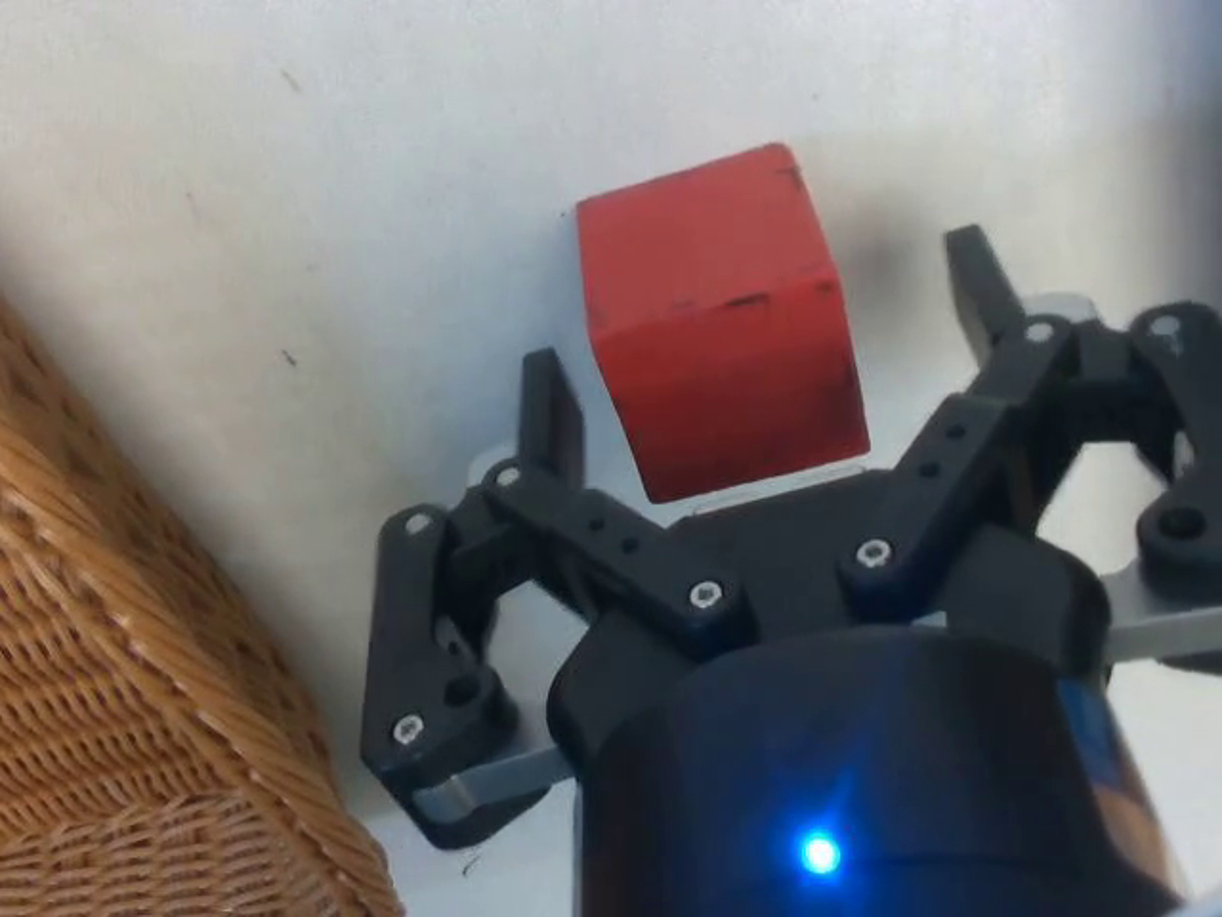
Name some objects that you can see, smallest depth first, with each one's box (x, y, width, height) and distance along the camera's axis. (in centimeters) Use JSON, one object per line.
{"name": "red cube", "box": [577, 143, 292, 359], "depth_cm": 21.8}
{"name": "brown wicker basket", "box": [0, 302, 401, 615], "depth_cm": 36.5}

